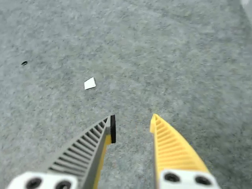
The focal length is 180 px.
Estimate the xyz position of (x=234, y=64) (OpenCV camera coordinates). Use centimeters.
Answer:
(12.0, -2.9, 19.2)

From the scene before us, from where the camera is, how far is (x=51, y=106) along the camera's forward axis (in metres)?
0.225

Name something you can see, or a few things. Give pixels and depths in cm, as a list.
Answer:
- white scrap (89, 83): 22.2 cm

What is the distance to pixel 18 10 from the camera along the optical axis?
10.82 inches

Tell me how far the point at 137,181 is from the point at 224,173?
0.278ft

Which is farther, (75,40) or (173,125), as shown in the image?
(75,40)

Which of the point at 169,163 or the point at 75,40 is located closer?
the point at 169,163

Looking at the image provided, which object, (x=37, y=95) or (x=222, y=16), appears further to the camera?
(x=37, y=95)

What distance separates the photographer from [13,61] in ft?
0.834

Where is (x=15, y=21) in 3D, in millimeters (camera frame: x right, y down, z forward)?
(-160, -107, 271)

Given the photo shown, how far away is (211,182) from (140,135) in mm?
126

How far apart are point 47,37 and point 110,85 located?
0.120 m

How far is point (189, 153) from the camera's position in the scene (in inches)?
3.45

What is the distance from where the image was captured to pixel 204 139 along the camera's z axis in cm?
18.1

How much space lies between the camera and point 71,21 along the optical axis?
25.0 cm

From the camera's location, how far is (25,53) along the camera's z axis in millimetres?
253

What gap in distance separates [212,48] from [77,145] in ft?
0.593

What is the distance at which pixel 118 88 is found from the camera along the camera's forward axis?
21.3 centimetres
